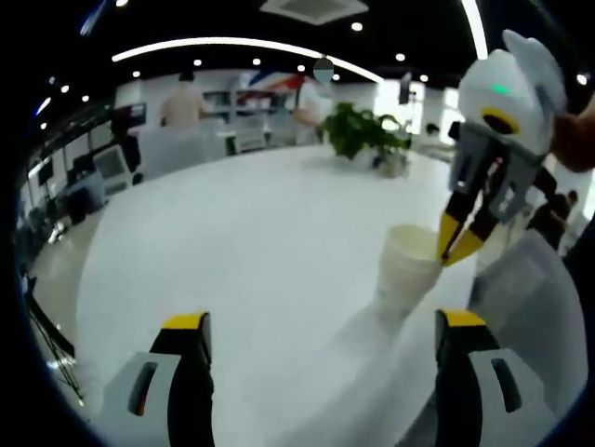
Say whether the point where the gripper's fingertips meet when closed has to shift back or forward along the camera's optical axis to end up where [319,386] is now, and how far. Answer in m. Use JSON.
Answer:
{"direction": "forward", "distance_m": 0.036}

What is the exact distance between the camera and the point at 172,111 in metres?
1.49

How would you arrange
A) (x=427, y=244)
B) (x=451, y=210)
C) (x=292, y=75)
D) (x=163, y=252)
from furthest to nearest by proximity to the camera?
1. (x=292, y=75)
2. (x=163, y=252)
3. (x=427, y=244)
4. (x=451, y=210)

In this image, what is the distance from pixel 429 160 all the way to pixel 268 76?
17.269 ft

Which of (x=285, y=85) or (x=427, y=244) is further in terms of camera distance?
(x=285, y=85)

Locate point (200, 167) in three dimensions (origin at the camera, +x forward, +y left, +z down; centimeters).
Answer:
(85.1, 60.1, -31.9)

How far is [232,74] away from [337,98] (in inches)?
139.26

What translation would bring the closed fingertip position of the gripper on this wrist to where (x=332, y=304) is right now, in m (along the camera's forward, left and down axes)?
(0.134, -0.023, 0.052)

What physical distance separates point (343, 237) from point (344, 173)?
1.559ft

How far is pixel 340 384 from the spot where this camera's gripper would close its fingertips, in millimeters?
122

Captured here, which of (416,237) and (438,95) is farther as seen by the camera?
(438,95)

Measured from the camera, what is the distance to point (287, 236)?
390 millimetres

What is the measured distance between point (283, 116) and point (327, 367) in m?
6.05

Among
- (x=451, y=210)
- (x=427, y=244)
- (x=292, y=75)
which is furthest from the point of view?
(x=292, y=75)

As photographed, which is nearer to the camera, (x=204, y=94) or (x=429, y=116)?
(x=204, y=94)

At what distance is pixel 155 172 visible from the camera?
74.9 centimetres

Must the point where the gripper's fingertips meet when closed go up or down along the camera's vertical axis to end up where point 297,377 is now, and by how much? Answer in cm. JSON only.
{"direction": "down", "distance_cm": 10.7}

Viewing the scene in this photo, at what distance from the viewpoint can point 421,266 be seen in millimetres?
166

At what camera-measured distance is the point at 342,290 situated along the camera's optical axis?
11.03 inches

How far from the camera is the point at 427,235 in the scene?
0.674ft

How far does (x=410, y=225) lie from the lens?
21.4 centimetres

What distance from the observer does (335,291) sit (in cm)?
27.7

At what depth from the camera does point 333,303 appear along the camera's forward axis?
0.851ft

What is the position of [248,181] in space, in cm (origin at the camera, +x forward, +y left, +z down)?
(65.7, 24.4, -17.0)

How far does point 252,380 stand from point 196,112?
2.56 m

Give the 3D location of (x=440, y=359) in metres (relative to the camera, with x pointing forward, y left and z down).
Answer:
(0.064, -0.057, 0.061)

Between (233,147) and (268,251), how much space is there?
2.79 m
